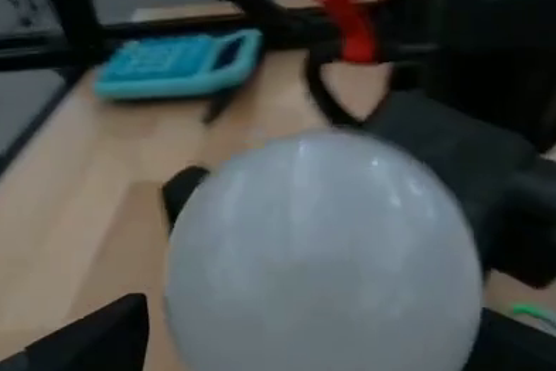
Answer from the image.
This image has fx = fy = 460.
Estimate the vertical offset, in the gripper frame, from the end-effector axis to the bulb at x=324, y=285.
up: 2.4 centimeters
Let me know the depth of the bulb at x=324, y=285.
7.1 centimeters
